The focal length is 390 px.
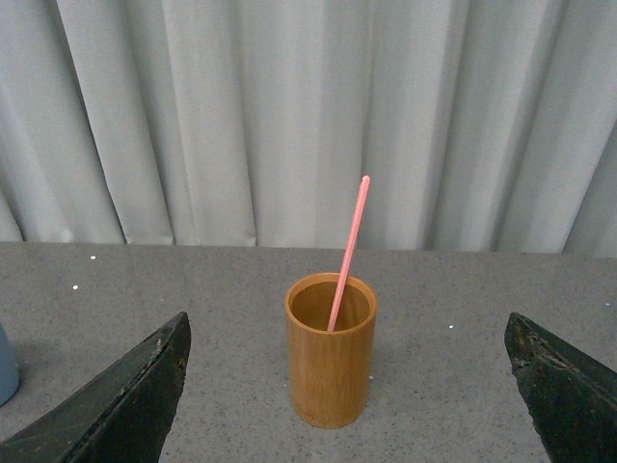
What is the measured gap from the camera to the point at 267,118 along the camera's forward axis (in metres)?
0.565

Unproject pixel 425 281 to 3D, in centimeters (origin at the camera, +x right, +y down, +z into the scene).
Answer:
(17.4, 6.7, 57.2)

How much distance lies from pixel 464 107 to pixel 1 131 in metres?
0.703

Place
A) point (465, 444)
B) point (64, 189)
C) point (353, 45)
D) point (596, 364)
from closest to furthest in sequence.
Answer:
point (596, 364) → point (465, 444) → point (353, 45) → point (64, 189)

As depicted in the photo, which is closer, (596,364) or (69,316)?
(596,364)

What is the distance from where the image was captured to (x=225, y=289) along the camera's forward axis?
1.813 feet

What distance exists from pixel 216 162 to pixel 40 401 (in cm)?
35.9

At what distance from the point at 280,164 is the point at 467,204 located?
0.317 m

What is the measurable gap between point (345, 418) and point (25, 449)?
1.149 ft

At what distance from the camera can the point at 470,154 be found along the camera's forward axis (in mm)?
602

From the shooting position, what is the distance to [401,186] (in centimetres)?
60.4

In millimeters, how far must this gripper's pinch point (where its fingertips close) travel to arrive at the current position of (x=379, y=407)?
335

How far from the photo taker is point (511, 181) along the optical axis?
0.621 m

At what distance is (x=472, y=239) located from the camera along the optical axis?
651 mm

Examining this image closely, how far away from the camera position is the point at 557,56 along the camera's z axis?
0.535 meters

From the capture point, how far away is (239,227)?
2.084ft

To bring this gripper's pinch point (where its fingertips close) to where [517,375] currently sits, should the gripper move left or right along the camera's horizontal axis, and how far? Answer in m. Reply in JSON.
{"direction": "right", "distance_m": 0.044}

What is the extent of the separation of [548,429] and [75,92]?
0.641 meters

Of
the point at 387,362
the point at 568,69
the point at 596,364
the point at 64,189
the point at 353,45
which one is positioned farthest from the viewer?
the point at 64,189

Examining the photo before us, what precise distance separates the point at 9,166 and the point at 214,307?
426 millimetres

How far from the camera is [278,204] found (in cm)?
63.2

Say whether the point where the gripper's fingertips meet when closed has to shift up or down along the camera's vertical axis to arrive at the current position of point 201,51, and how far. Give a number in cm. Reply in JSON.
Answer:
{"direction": "up", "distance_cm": 25.7}

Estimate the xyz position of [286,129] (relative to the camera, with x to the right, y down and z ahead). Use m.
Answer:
(-0.032, -0.156, 0.562)

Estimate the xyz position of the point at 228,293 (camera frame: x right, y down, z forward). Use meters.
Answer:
(-0.115, 0.082, 0.546)

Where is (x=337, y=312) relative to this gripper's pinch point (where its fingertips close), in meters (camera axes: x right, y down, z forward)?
(0.021, 0.053, 0.281)

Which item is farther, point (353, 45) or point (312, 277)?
point (353, 45)

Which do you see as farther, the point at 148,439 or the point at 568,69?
the point at 568,69
